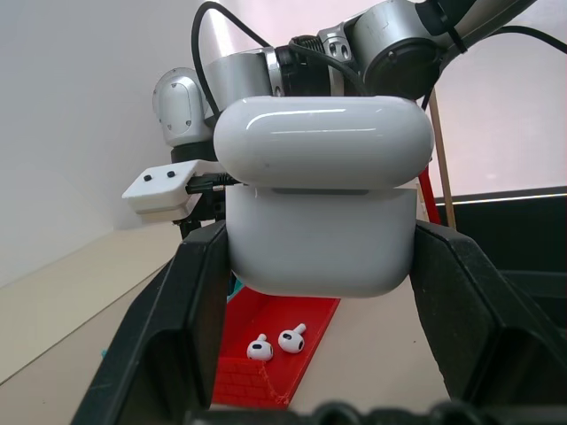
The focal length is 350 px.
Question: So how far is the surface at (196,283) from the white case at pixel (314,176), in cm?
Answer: 3.4 centimetres

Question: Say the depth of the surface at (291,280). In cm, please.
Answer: 8.9 centimetres

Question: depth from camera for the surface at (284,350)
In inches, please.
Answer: 9.5 inches

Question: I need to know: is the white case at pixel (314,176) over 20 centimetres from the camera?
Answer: Nope

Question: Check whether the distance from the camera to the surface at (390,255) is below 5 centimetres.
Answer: Nope

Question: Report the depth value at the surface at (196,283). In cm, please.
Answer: 6.7 centimetres

